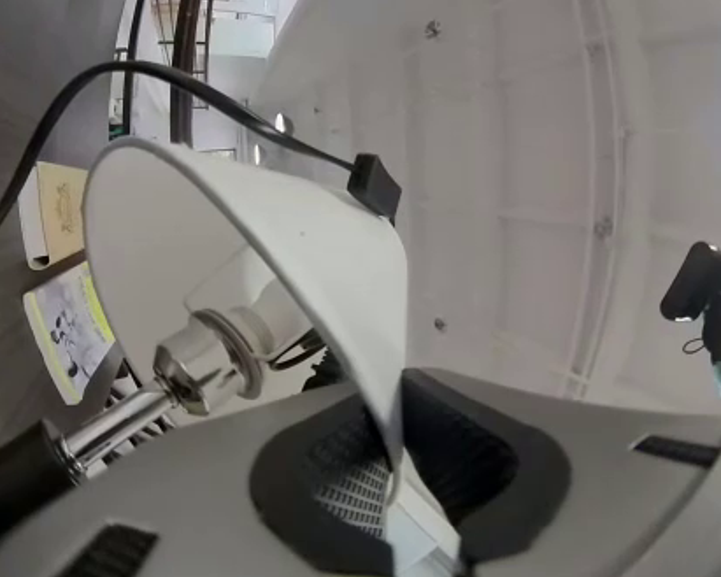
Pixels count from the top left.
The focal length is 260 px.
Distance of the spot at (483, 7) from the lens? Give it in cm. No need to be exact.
150 centimeters
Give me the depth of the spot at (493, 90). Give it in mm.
1837 millimeters
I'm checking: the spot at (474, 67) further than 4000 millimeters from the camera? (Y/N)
N
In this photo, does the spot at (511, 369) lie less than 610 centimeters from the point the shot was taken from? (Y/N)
Y
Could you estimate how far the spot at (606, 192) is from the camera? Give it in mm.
1447 millimeters
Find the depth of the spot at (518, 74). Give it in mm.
1604 millimeters
